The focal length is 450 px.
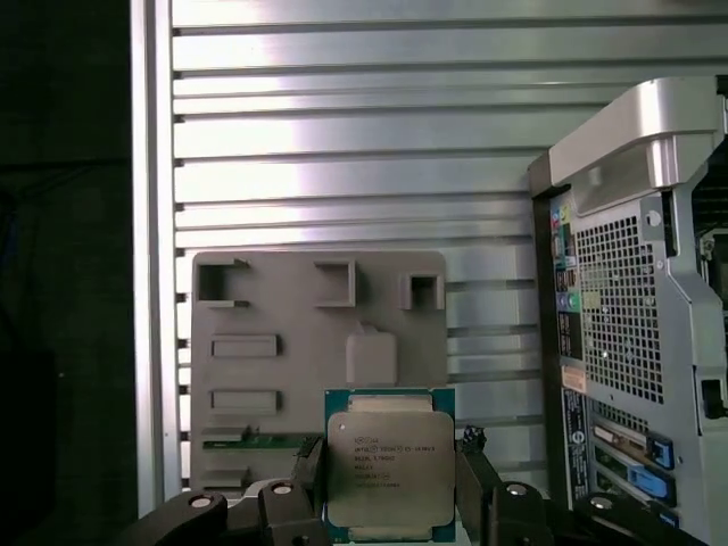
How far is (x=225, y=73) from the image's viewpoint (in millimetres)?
402

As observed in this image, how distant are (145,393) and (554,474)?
35.7 centimetres

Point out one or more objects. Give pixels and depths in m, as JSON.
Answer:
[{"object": "grey holder block", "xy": [319, 329], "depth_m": 0.386}, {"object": "cpu", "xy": [390, 465], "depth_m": 0.150}]

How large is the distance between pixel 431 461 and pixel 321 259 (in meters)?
0.259

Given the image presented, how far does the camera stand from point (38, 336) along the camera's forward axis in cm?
121.7

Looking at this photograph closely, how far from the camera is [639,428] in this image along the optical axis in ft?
0.917

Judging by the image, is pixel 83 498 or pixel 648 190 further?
pixel 83 498

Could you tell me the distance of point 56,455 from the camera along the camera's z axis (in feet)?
3.949

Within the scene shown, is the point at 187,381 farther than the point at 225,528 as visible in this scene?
Yes

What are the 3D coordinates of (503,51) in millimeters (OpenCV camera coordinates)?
(127, -206, 405)

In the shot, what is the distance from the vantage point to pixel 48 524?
3.913ft

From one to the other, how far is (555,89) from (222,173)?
1.014ft

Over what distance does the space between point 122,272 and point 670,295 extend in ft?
4.217

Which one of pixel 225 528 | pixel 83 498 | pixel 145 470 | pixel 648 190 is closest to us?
pixel 225 528

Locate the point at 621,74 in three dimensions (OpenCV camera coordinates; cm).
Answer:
(23.6, -18.7, 40.6)

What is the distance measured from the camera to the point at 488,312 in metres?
0.396

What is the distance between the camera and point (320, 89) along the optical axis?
1.319 feet

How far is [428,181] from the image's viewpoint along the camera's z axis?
400 mm
